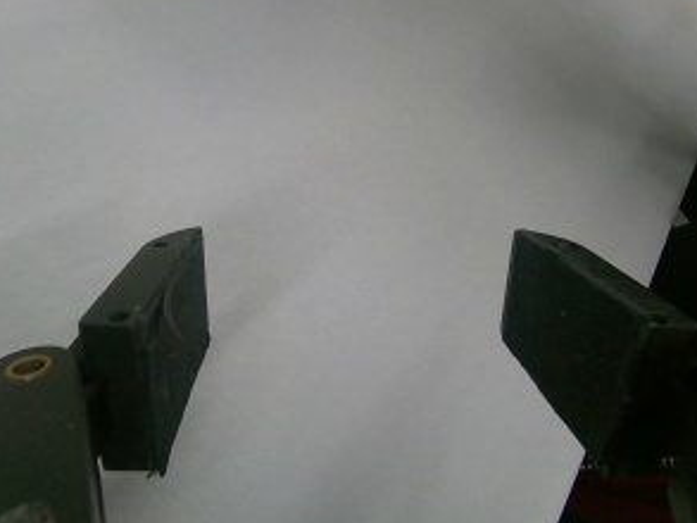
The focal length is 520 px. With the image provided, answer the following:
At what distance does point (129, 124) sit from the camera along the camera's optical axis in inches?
6.01

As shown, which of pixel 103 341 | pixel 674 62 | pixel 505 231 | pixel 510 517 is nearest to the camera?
pixel 103 341

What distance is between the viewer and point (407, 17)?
245 millimetres

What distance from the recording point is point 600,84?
1.017 feet

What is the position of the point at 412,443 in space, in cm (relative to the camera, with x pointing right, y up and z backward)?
(1.9, -5.6, -16.1)

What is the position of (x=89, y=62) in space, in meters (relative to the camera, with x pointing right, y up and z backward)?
(-0.081, 0.062, -0.154)

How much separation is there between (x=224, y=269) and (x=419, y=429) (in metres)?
0.078

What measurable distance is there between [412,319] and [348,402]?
39 mm

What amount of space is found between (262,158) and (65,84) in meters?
0.064

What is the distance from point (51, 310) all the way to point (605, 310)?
0.121 m

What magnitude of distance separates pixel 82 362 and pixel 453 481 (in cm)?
12.9

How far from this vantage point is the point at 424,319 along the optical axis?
0.595ft

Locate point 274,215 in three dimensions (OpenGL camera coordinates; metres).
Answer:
(-0.024, 0.015, -0.167)

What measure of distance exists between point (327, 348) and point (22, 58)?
126 millimetres

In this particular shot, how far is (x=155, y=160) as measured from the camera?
15.3cm

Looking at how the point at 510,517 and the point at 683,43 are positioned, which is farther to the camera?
the point at 683,43

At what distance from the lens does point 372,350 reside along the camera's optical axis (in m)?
0.166

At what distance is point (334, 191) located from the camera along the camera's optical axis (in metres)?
0.183

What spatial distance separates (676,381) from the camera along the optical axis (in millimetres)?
76

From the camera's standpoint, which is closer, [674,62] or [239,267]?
[239,267]

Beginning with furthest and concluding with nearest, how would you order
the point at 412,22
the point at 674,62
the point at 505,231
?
the point at 674,62
the point at 412,22
the point at 505,231

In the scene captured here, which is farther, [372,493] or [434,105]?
[434,105]

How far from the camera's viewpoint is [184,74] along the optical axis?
6.69 inches
